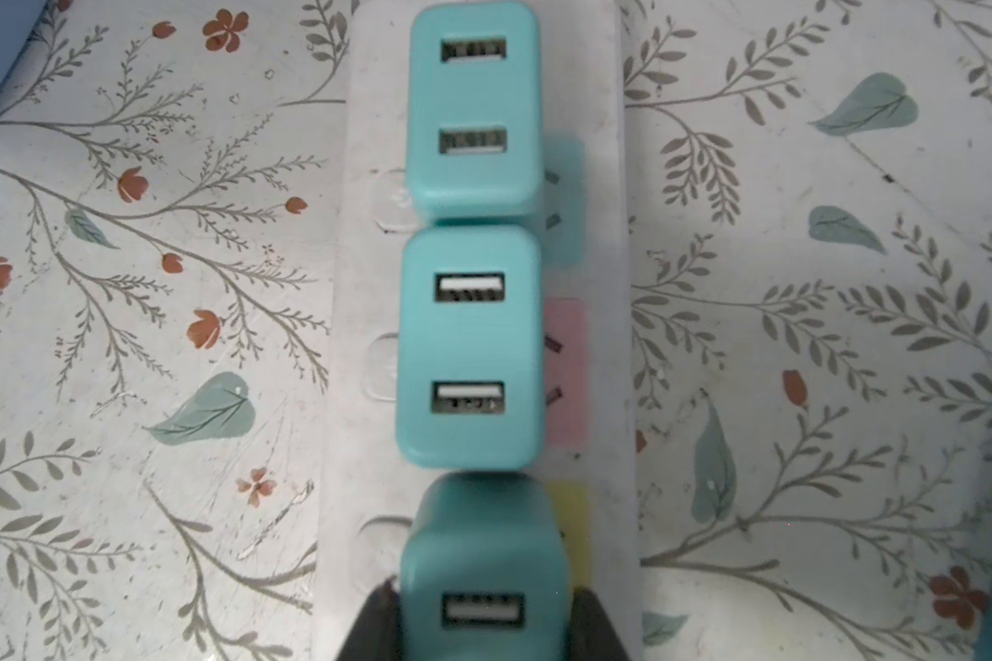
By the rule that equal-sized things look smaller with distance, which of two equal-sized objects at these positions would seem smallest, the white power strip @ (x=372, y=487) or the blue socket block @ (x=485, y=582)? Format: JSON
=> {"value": "the white power strip"}
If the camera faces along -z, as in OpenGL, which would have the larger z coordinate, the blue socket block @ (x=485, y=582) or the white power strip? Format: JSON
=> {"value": "the blue socket block"}
